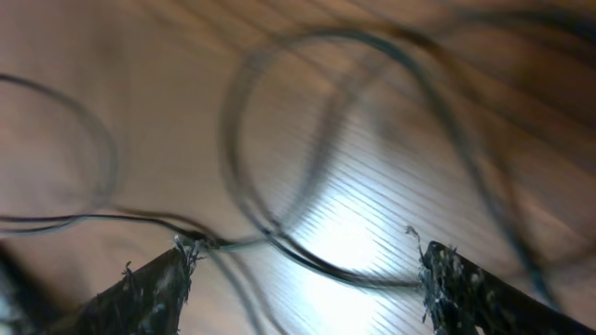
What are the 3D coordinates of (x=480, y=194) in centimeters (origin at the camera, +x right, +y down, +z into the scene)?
(8.3, 1.3, 13.5)

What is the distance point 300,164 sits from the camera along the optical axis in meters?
0.177

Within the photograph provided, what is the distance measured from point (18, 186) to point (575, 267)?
538 mm

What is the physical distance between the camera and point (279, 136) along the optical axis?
0.181 metres

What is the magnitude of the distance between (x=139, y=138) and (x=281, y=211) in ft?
0.466

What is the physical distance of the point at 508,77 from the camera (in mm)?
123

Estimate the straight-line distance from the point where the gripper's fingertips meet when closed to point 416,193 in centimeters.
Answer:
8.3

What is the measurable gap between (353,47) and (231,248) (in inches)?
6.06

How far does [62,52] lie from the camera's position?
28.3cm

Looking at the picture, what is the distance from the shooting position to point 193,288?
244 mm

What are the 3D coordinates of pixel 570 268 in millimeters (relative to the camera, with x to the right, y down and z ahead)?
(113, 42, 123)

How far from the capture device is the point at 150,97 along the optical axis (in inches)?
9.14

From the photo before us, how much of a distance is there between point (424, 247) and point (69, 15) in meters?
0.339

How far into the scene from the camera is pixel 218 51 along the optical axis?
193 mm

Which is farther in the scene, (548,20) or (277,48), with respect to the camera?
(277,48)

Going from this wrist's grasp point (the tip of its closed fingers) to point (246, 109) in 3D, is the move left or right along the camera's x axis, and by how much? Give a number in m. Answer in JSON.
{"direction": "left", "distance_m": 0.030}

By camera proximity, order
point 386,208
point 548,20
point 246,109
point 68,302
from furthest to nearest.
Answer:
point 68,302
point 246,109
point 386,208
point 548,20

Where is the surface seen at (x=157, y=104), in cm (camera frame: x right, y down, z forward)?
(-10.5, -4.7, 22.9)

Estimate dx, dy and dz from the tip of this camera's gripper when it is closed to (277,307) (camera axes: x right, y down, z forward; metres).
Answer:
(-0.011, 0.061, 0.108)

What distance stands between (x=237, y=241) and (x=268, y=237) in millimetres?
27

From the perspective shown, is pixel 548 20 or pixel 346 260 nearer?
pixel 548 20

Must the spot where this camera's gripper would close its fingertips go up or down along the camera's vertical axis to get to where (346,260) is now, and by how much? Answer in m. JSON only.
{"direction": "down", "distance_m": 0.019}

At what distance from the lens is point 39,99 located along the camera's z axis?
12.55 inches

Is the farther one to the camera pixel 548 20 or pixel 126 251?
pixel 126 251

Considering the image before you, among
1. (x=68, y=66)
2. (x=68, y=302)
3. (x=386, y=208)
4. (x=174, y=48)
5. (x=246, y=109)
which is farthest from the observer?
(x=68, y=302)

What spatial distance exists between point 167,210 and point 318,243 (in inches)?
5.30

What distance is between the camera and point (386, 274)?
0.531 feet
